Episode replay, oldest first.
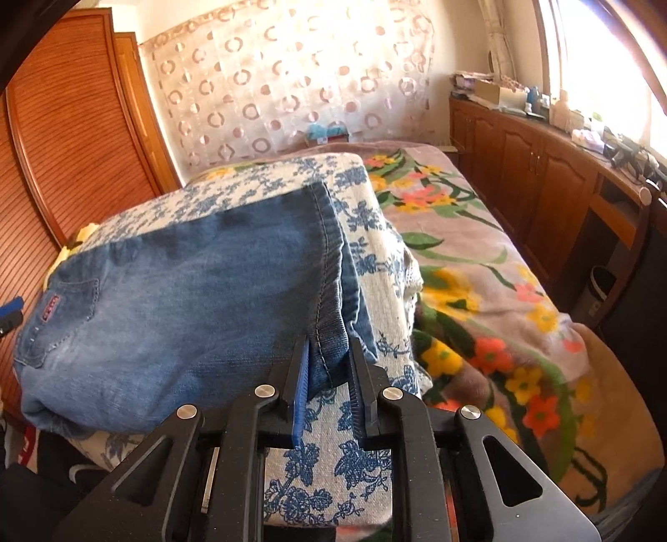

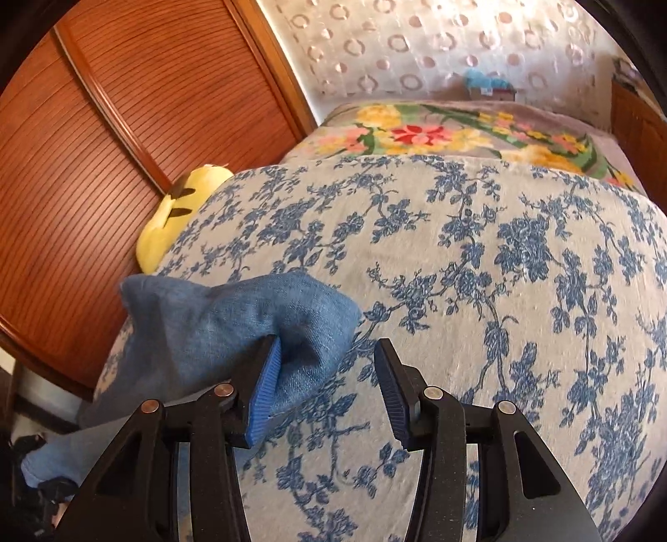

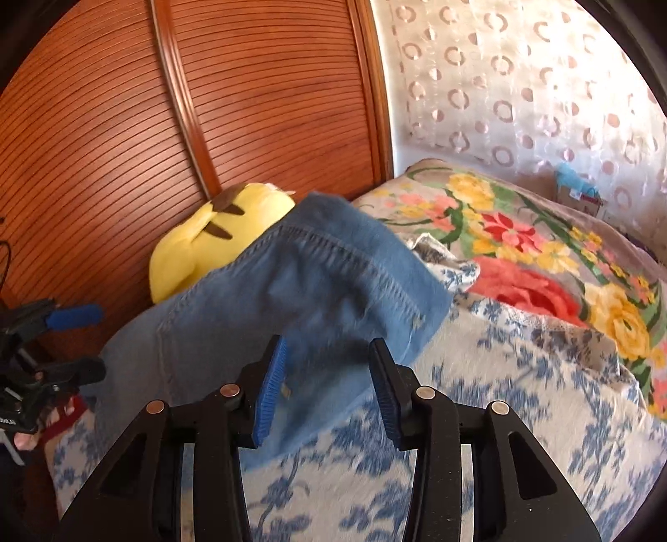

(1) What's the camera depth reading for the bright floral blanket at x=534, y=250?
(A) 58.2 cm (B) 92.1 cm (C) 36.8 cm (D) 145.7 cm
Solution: (A) 58.2 cm
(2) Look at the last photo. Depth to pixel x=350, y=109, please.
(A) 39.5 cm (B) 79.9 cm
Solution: (B) 79.9 cm
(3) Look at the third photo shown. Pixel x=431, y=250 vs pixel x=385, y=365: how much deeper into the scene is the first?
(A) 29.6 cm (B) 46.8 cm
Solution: (B) 46.8 cm
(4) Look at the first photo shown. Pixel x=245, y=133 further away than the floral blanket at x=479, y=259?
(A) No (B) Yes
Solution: (B) Yes
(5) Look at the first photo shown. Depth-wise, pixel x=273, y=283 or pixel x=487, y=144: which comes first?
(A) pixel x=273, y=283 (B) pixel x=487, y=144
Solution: (A) pixel x=273, y=283
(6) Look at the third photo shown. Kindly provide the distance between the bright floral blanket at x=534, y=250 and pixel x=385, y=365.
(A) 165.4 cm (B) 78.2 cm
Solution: (B) 78.2 cm
